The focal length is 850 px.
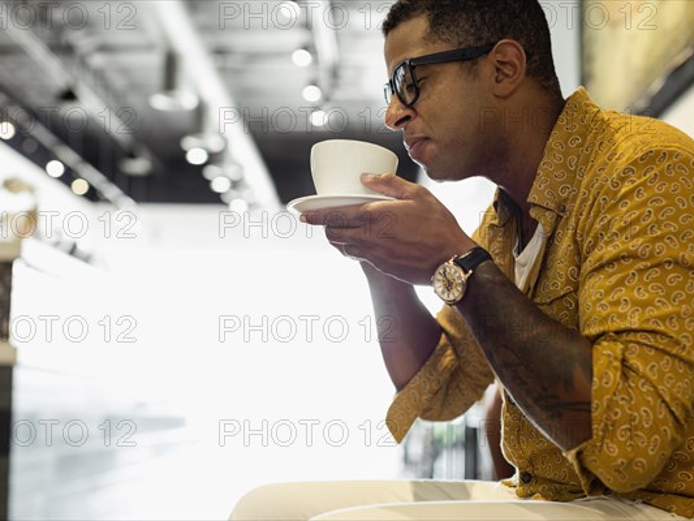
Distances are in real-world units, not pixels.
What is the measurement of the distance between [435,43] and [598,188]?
1.38ft

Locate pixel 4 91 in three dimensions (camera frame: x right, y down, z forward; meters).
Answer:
(-3.53, -1.74, 8.76)

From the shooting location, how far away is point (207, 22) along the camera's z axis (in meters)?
7.17

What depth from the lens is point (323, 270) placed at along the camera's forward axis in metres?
11.9

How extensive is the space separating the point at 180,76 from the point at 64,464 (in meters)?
4.24

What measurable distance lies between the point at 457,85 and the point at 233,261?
1054 cm

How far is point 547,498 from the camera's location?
1263mm

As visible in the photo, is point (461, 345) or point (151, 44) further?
point (151, 44)

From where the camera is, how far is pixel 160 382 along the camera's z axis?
5.08 metres

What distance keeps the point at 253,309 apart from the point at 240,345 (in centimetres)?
54

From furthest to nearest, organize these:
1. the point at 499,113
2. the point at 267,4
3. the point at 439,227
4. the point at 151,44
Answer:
the point at 151,44 → the point at 267,4 → the point at 499,113 → the point at 439,227

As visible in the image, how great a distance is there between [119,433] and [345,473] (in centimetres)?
352

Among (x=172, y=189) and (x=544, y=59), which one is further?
(x=172, y=189)

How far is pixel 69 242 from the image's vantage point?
361 cm

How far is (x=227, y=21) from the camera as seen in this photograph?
7.12 meters

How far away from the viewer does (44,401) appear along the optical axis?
284 centimetres

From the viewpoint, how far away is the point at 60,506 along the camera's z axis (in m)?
3.08

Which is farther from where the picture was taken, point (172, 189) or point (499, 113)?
point (172, 189)

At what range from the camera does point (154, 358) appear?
495 cm

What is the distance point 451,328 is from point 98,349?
7.00ft

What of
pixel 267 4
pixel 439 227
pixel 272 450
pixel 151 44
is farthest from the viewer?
pixel 272 450

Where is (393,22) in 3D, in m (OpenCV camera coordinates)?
(0.08, -0.41, 1.48)

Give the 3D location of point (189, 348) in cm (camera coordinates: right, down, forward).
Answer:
(-205, 114, 1105)
